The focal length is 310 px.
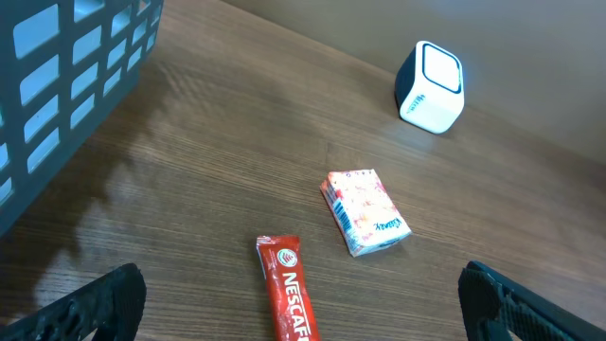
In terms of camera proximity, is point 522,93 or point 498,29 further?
point 522,93

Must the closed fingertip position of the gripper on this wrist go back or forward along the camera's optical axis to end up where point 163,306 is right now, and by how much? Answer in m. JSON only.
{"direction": "forward", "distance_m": 0.084}

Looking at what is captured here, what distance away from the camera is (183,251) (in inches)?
8.07

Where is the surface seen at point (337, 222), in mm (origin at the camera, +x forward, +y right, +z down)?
(272, 30, 45)

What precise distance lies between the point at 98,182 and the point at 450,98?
0.444 m

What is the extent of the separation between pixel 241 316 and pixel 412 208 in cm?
21.8

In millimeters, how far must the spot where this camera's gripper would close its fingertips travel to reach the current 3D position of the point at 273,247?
129

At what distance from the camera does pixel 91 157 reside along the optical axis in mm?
223

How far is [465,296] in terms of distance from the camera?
3.58 inches

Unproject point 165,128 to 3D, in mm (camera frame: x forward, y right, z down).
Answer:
(271, -123, -38)

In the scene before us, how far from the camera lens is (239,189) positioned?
258 mm

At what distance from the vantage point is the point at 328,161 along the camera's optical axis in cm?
33.1

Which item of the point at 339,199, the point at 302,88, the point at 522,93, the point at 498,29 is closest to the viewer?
the point at 339,199

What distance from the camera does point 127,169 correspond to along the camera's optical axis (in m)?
0.229

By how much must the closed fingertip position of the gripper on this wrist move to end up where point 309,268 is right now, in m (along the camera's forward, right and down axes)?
(0.140, 0.005, 0.041)

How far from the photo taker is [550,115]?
2.188 feet

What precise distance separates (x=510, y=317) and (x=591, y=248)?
52.9cm

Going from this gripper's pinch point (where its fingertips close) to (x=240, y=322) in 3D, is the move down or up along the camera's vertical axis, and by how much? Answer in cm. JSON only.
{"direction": "down", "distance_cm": 6.0}

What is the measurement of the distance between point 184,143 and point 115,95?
0.205 feet

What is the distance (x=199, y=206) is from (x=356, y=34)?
0.452 metres

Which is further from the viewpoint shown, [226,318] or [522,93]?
[522,93]

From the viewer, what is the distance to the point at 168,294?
184 millimetres

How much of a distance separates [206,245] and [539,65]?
0.690m

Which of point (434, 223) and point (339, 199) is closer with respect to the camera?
point (339, 199)

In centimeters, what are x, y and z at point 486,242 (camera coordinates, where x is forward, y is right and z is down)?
(34.7, 20.8, 8.2)

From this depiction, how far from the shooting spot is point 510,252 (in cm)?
35.5

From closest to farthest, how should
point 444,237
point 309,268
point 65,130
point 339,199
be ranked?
point 65,130, point 309,268, point 339,199, point 444,237
